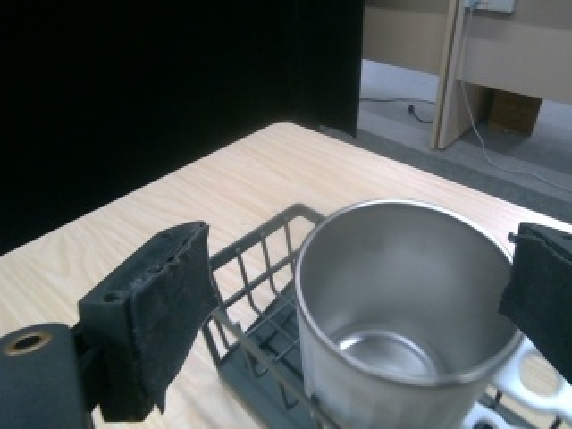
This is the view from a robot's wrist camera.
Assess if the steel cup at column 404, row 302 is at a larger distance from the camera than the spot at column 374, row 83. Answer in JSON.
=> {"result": false}
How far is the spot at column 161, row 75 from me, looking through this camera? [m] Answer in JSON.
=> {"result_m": 1.021}
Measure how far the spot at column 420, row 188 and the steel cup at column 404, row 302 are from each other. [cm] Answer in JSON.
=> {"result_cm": 26.5}
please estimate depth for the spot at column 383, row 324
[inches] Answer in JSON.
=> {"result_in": 8.2}
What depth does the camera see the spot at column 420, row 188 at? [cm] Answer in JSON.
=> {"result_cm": 43.5}
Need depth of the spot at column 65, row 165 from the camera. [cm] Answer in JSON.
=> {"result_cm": 94.2}
